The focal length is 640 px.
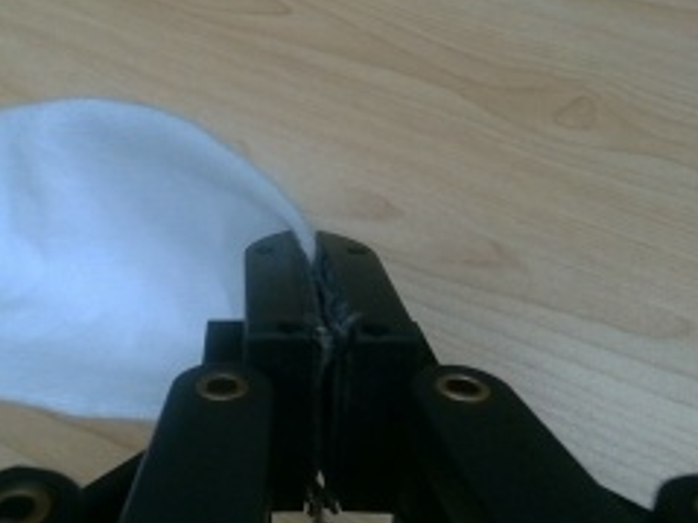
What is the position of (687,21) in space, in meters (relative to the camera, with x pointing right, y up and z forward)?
(0.113, 0.082, 0.237)

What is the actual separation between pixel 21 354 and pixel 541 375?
5.58 inches

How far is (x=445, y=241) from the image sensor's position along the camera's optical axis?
0.641 ft

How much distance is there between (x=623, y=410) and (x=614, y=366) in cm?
1.2

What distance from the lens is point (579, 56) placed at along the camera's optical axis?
22.9 cm

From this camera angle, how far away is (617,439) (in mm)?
173

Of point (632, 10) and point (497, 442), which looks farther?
point (632, 10)

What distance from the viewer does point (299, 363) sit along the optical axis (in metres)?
0.077

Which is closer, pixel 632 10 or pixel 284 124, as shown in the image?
pixel 284 124

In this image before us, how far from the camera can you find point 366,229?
0.196 metres

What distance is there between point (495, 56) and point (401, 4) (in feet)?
0.131

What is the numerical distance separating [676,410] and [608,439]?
19 mm

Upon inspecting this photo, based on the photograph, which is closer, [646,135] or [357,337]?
[357,337]

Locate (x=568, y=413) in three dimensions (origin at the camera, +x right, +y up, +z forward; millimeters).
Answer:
(55, -39, 175)

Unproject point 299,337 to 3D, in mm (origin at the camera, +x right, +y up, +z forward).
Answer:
(-6, -9, 77)

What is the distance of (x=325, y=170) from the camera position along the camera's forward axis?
0.669 ft

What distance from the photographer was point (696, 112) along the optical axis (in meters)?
0.220

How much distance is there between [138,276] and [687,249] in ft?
0.510

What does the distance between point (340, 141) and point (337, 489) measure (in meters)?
0.145

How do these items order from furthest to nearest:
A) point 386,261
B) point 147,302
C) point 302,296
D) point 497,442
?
point 386,261 → point 147,302 → point 302,296 → point 497,442

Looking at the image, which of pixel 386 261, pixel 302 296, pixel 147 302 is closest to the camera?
pixel 302 296

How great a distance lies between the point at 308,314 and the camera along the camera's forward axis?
0.269ft

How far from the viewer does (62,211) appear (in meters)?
0.175
